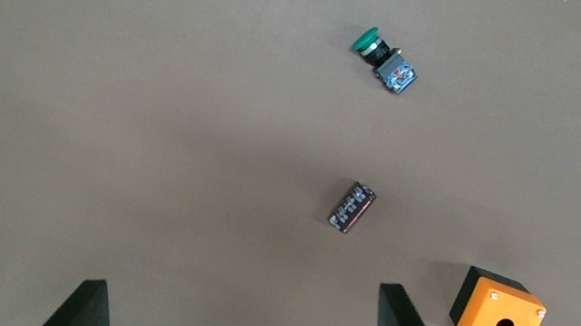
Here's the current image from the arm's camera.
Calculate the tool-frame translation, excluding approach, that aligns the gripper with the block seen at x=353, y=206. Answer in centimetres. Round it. right by 11 centimetres, down by 8 centimetres
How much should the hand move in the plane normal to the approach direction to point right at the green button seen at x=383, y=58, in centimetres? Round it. right by 14 centimetres, up by 9 centimetres
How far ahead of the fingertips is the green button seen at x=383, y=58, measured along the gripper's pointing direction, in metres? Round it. around 0.39 metres
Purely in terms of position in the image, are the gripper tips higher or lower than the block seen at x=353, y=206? lower
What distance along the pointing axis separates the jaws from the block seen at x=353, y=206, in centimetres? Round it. around 40 centimetres
